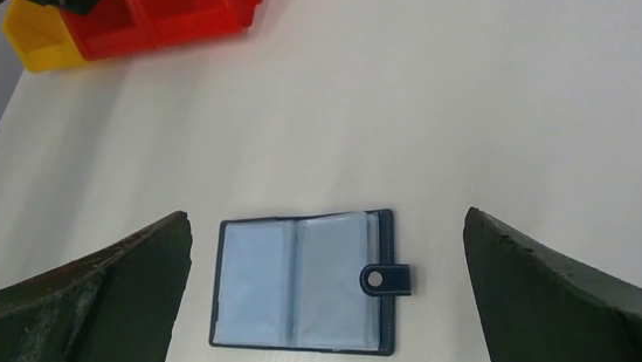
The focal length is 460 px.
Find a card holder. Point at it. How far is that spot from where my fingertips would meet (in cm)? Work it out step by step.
Where the fingertips would meet: at (328, 221), depth ≈ 14.9 cm
Card holder: at (291, 289), depth ≈ 35.2 cm
Ahead = object depth - fingertip depth = 35.2 - 14.9 = 20.3 cm
Right of the fingertips ≈ -3.4 cm
Down from the fingertips ≈ 8.1 cm
Total distance = √(ahead² + right² + down²) = √(20.3² + (-3.4)² + 8.1²) = 22.1 cm
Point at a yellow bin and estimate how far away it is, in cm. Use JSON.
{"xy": [34, 28], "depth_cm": 62.0}
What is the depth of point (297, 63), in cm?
44.3
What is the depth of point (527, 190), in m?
0.31
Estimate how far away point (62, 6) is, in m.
0.50
